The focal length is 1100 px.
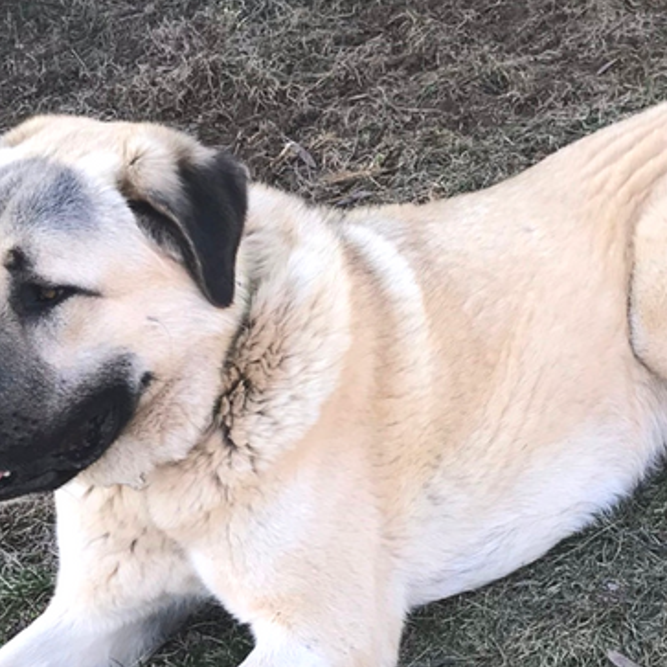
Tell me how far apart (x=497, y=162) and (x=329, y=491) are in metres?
2.38

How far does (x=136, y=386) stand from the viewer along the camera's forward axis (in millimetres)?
2659

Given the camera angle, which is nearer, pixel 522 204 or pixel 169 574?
pixel 169 574

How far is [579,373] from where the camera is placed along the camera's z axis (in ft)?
10.6

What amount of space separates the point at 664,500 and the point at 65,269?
184 centimetres

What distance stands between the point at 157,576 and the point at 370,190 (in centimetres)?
243

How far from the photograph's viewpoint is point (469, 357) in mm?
3129

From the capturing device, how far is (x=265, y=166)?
4.98m

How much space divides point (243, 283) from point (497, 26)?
3.15 meters

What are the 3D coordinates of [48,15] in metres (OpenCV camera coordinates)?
(-1.49, -1.65, 6.12)

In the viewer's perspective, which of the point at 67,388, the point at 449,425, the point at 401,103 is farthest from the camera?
the point at 401,103

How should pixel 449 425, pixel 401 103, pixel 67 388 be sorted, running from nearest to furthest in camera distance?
pixel 67 388 → pixel 449 425 → pixel 401 103

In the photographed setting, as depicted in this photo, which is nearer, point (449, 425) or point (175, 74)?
point (449, 425)

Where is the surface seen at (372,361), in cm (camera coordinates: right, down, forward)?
(11, 8, 297)

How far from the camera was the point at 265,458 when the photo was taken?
2729 millimetres

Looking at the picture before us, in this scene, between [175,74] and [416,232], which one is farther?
[175,74]

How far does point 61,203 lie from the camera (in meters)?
2.68

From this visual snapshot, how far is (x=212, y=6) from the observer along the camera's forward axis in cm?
593

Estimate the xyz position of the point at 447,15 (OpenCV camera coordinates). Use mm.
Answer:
(572, -1558, 5640)

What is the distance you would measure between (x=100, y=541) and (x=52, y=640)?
30cm

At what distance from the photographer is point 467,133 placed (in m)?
4.93

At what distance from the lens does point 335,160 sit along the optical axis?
4.95 meters

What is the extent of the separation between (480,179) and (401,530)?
2175mm
